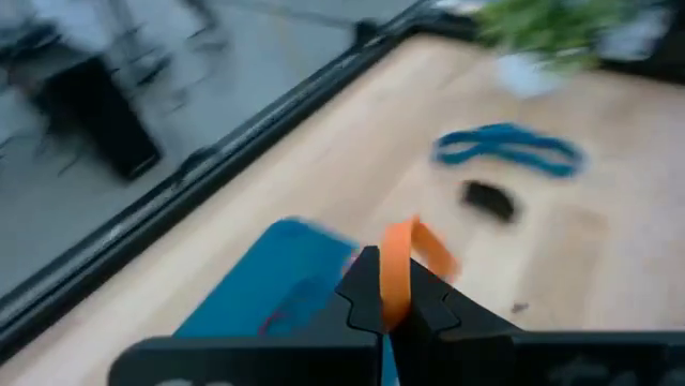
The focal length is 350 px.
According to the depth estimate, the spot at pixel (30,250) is 141.9 cm from the camera.
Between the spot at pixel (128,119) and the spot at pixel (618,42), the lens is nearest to the spot at pixel (618,42).
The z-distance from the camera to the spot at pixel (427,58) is 53.7 cm.
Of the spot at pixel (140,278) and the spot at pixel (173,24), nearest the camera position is the spot at pixel (140,278).
